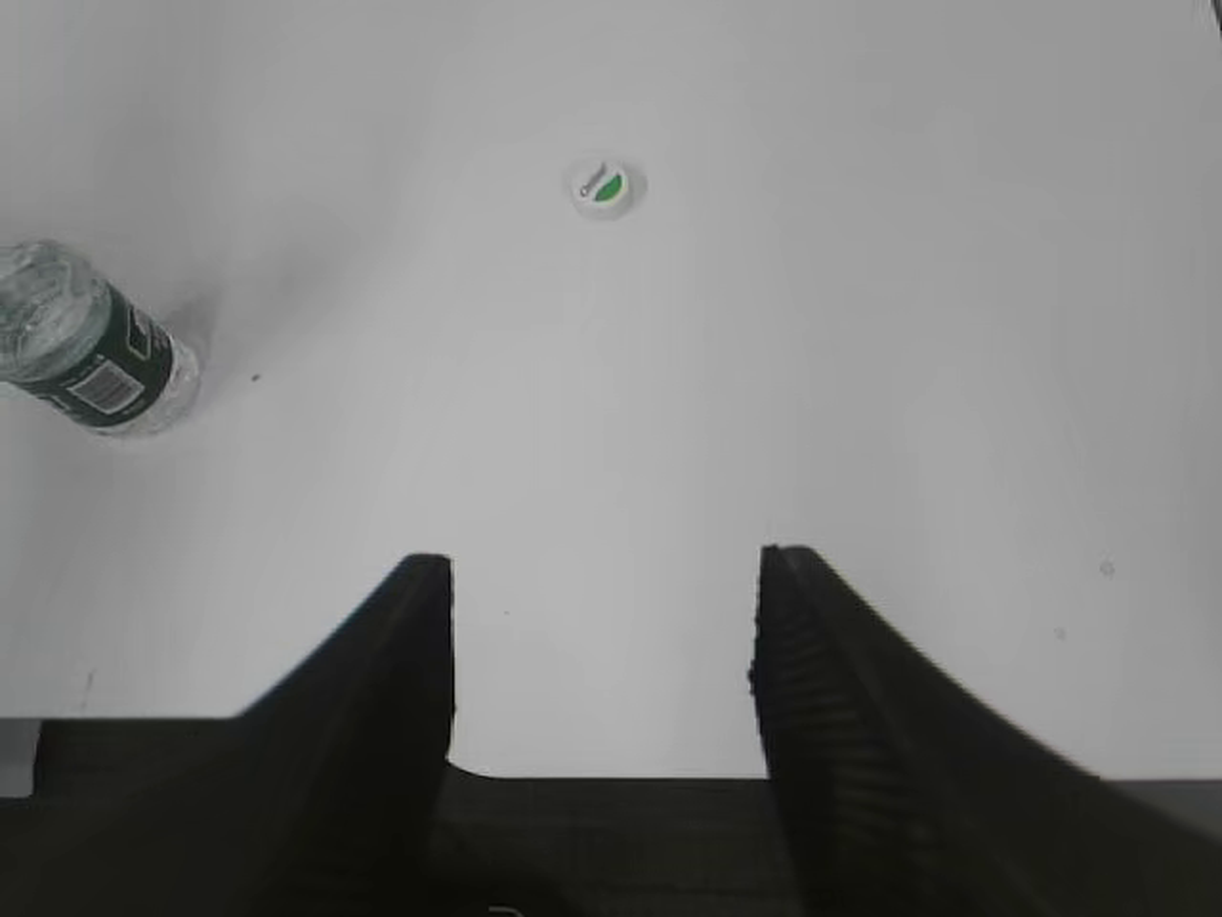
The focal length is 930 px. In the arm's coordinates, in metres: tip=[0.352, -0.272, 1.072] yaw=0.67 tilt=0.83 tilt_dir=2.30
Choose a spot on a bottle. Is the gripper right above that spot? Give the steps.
Bottle: pixel (79, 344)
Where the gripper would land: (640, 760)
Offset right in the picture ≈ -0.227 m
Offset up in the picture ≈ 0.162 m
Picture right, in the arm's axes = (cos(yaw), sin(yaw)) = (cos(0.67), sin(0.67)) = (0.784, 0.621)
Picture up, in the arm's axes = (-sin(yaw), cos(yaw)) = (-0.621, 0.784)
Move = offset right * picture right + offset up * picture up = -0.227 * (0.784, 0.621) + 0.162 * (-0.621, 0.784) = (-0.279, -0.014) m
New position = tip + move = (0.352, -0.272) + (-0.279, -0.014) = (0.073, -0.286) m
Distance to move = sqrt((-0.279)^2 + (-0.014)^2) = 0.279 m
Lined up (within 0.02 m)? 0.279 >= 0.02, so no
